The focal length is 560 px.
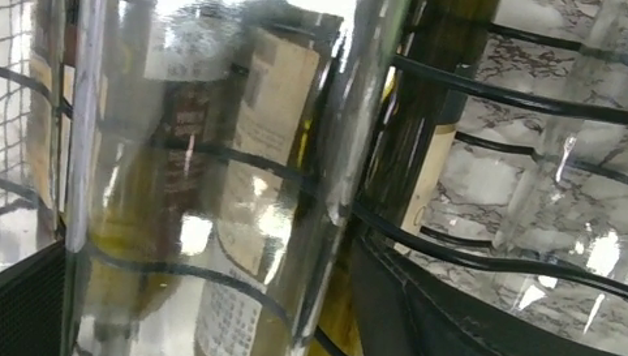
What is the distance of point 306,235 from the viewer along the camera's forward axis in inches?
5.41

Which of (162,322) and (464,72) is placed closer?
(162,322)

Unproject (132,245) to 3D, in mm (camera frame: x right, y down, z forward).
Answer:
(-43, 16, 128)

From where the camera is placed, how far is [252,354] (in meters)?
0.144

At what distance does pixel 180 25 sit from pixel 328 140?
0.041m

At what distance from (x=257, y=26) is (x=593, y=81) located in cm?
15.4

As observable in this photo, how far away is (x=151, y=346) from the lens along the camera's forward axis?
13.7cm

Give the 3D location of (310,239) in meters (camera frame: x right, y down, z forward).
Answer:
(-0.001, 0.015, 0.138)

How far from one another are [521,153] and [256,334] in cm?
14.4

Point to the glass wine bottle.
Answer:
(206, 120)

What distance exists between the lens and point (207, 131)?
12.2 cm

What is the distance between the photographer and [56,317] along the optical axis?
0.399ft

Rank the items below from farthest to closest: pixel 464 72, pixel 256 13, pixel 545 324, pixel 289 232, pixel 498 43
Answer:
pixel 545 324 → pixel 498 43 → pixel 464 72 → pixel 289 232 → pixel 256 13

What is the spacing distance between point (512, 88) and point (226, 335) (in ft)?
0.496

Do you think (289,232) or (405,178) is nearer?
(289,232)

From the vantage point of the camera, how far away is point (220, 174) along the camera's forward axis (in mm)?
126

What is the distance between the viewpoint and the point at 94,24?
0.114 meters

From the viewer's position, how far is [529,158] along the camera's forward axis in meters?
0.236
